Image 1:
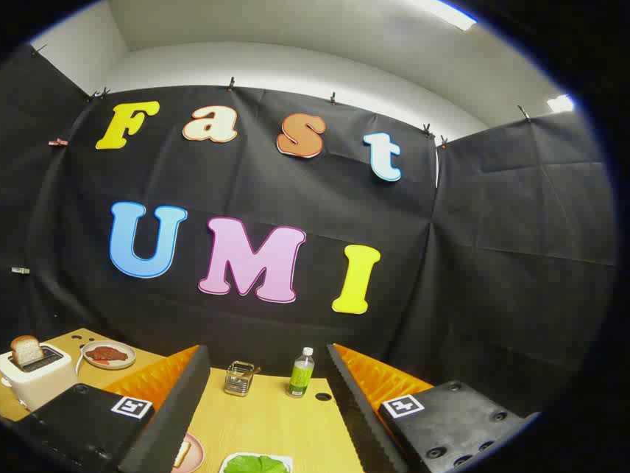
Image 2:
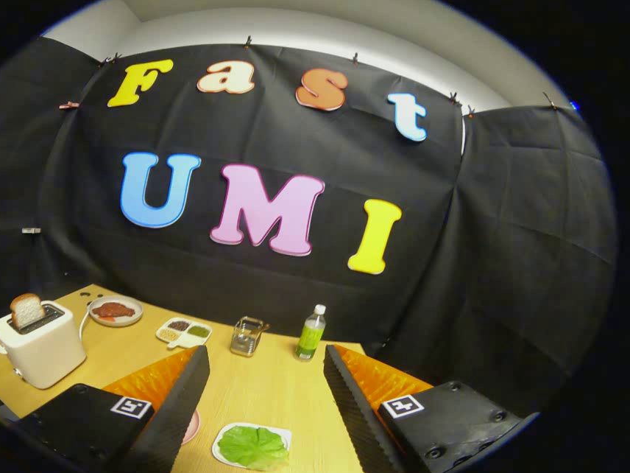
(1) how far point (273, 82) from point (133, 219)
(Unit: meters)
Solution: 0.847 m
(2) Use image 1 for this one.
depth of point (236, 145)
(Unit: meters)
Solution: 0.895 m
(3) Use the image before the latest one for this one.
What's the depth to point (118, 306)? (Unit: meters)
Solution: 0.687 m
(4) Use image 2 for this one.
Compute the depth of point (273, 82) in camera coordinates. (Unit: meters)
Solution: 0.788 m
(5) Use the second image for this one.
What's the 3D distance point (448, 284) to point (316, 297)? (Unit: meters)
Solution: 0.579 m
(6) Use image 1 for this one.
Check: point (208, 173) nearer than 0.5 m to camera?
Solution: no
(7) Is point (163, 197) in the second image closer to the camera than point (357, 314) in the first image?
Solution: yes
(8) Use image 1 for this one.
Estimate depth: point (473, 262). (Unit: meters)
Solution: 0.828 m
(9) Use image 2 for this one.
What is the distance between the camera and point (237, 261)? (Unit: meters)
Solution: 0.822 m
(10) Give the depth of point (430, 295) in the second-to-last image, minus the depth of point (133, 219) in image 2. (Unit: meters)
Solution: 0.221 m
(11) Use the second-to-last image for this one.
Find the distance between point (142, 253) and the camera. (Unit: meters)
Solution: 0.746 m
